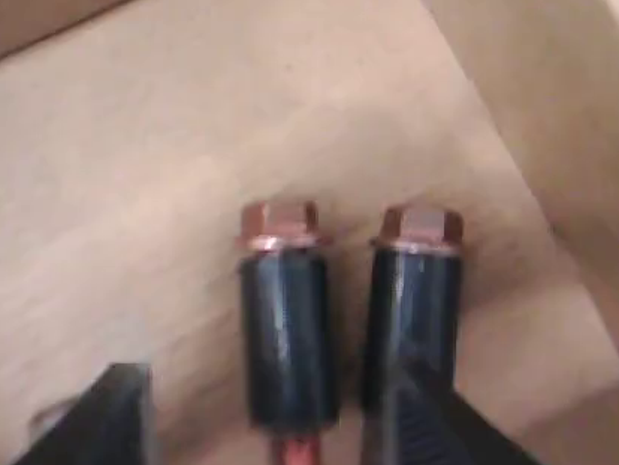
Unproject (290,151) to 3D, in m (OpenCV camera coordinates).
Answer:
(-0.005, -0.019, 0.177)

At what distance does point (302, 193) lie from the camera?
17.7cm

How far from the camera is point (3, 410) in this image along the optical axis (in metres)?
0.163

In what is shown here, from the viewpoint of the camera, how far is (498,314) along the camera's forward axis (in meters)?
0.184

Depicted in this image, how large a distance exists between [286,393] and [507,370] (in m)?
0.058

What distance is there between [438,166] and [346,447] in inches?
2.78

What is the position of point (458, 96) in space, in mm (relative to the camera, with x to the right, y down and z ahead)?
(37, -34, 185)

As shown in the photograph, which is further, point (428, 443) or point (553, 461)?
point (553, 461)

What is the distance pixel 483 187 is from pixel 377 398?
0.057m

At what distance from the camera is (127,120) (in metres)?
0.170

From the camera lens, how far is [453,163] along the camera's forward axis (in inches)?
7.22

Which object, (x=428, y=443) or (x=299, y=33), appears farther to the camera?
(x=299, y=33)

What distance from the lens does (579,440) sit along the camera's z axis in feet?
0.602

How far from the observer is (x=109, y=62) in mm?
170

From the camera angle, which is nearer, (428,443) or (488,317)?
(428,443)

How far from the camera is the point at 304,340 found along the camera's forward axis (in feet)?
0.520

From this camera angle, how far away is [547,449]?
0.597ft

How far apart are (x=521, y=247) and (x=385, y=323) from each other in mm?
42

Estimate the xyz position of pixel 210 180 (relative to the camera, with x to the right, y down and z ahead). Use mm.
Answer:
(-24, -12, 173)

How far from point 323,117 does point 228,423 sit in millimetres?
76

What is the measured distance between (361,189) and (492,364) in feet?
0.172
